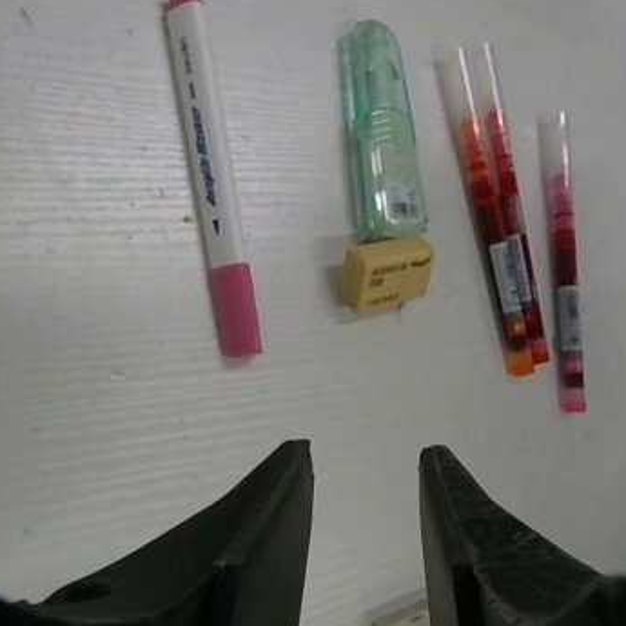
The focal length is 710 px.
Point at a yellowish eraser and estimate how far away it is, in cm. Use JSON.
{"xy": [383, 274], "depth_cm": 25.4}
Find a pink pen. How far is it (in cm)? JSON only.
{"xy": [554, 129], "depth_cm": 33.7}
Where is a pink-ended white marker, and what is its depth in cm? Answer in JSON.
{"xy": [231, 278], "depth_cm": 23.2}
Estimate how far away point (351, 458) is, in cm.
26.2
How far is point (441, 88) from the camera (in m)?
0.30
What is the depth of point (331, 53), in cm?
26.8
